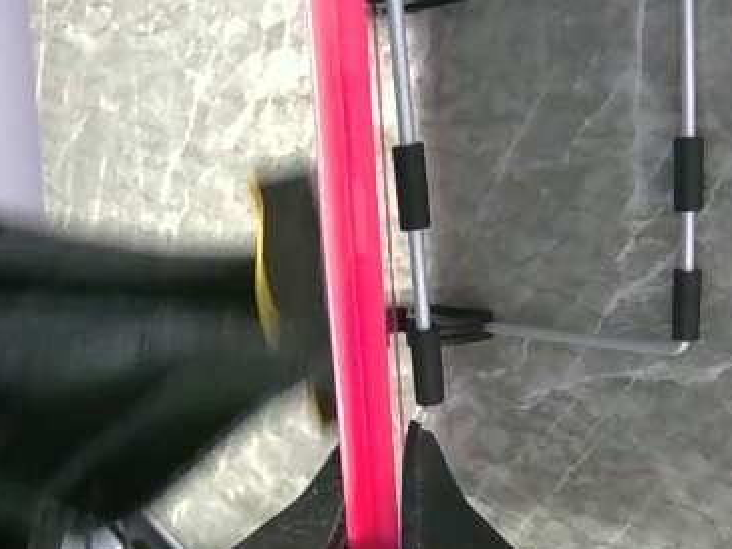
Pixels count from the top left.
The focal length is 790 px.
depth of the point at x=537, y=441 Its depth is about 14.1 inches.
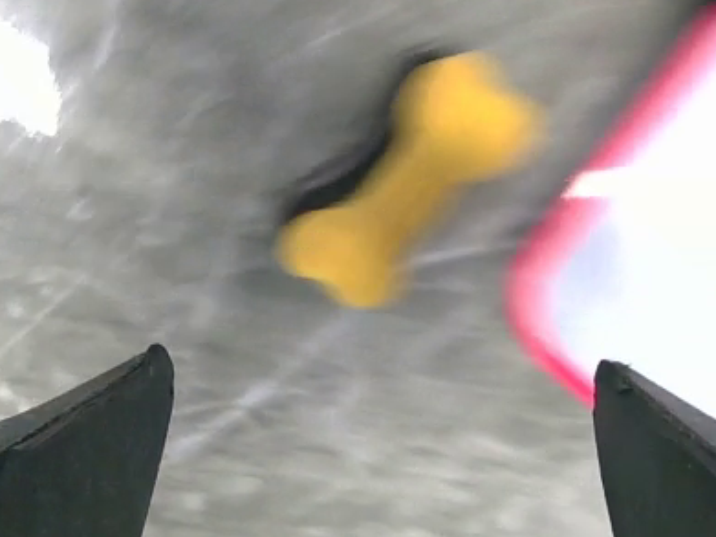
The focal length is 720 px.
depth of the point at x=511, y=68 Its depth is about 8.2 inches.
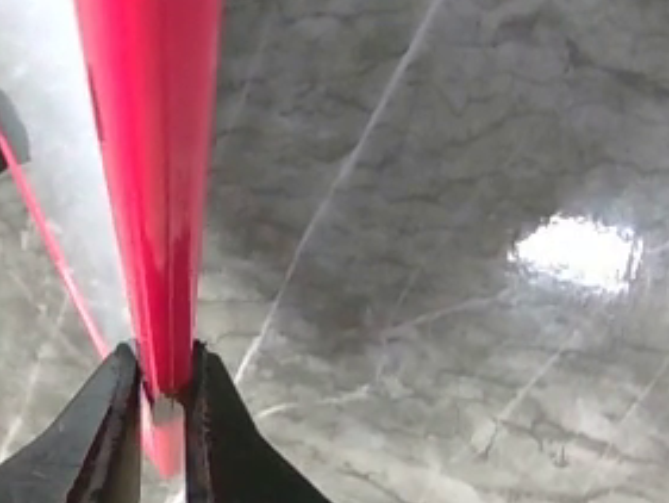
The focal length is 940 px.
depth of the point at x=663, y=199 Its depth is about 8.9 inches.
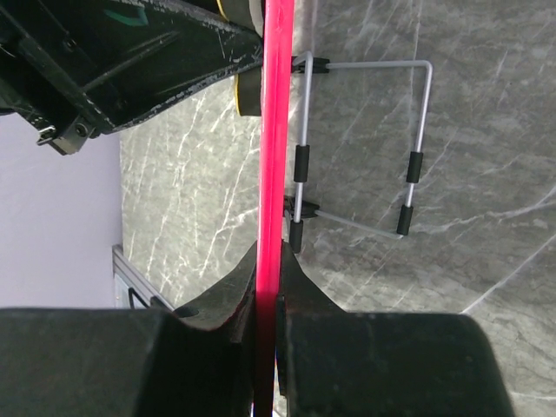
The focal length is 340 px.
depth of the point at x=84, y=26 Its depth is about 5.4 inches.
